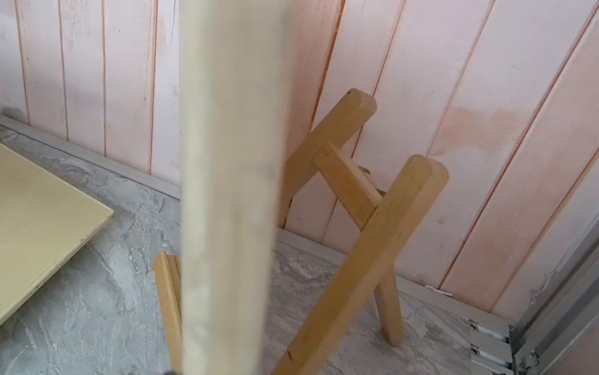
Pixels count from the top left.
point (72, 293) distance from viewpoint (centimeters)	41
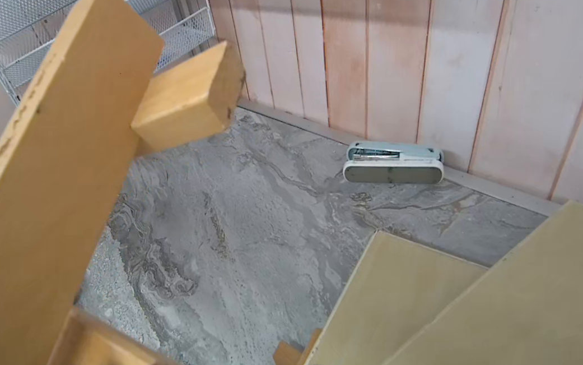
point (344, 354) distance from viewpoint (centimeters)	30
